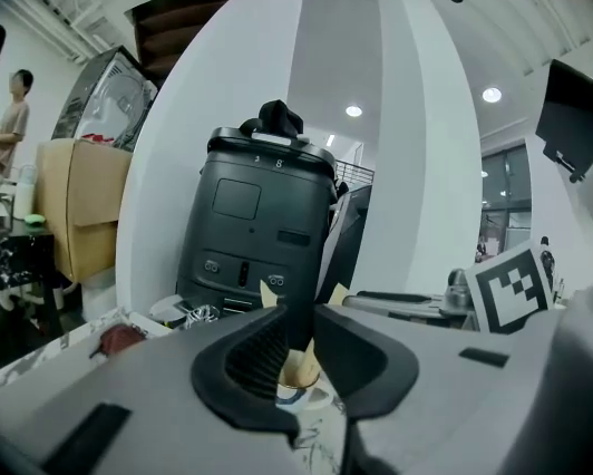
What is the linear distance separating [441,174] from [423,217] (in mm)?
107

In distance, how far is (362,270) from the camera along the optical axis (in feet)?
1.494

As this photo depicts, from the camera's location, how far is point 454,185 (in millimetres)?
259

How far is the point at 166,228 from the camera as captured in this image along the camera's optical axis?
61.2 cm

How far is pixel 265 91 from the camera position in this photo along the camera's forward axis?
132.4cm

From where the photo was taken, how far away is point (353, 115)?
4568 mm

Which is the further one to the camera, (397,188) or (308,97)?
(308,97)

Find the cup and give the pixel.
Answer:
(299, 372)

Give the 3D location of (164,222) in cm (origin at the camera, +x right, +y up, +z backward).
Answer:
(-54.6, 5.5, -59.2)

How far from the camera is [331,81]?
346.9cm

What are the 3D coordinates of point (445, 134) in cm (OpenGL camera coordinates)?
(32.3, 21.9, -24.9)

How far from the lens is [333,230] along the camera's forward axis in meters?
1.091

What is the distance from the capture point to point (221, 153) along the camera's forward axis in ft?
1.745

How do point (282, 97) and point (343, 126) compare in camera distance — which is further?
point (343, 126)

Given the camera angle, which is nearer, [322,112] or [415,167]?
[415,167]

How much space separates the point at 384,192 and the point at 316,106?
587.5 cm

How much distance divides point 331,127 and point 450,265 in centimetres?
673.2

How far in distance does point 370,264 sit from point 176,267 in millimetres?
851
